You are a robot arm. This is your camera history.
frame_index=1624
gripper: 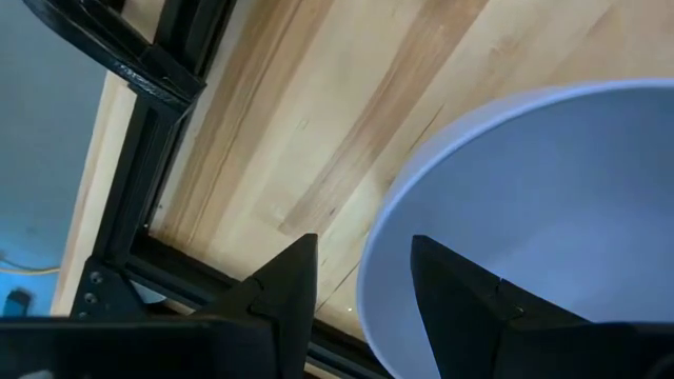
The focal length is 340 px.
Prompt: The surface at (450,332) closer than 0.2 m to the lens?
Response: Yes.

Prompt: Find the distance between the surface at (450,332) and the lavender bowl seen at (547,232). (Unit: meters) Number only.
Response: 0.135

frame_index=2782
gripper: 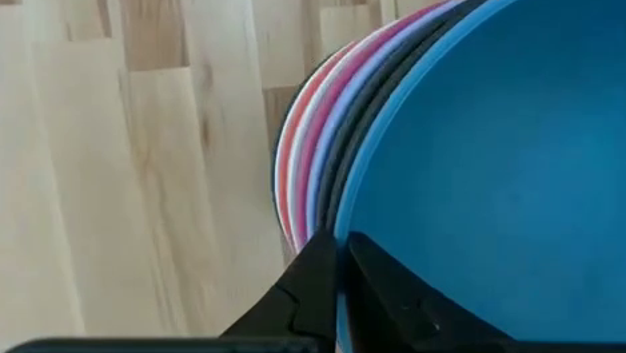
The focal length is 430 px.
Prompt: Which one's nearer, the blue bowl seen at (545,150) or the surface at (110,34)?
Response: blue bowl seen at (545,150)

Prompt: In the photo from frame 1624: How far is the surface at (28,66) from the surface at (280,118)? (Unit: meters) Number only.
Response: 1.213

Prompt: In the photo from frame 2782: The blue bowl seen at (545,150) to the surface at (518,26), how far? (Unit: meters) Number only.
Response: 0.045

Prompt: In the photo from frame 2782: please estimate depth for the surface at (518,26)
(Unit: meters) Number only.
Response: 0.116

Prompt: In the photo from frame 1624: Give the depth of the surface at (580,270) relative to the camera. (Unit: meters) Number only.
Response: 0.184

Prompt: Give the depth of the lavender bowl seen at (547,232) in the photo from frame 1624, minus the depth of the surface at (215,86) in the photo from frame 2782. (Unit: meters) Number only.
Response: -0.101

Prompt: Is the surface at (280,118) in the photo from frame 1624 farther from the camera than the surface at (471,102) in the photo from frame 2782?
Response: Yes.

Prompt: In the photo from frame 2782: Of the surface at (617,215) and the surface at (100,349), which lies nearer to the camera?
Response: surface at (100,349)

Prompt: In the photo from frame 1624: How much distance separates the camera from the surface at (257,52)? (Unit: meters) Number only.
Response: 0.164

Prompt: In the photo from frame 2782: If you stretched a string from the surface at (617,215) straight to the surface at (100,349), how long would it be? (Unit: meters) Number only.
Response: 0.166

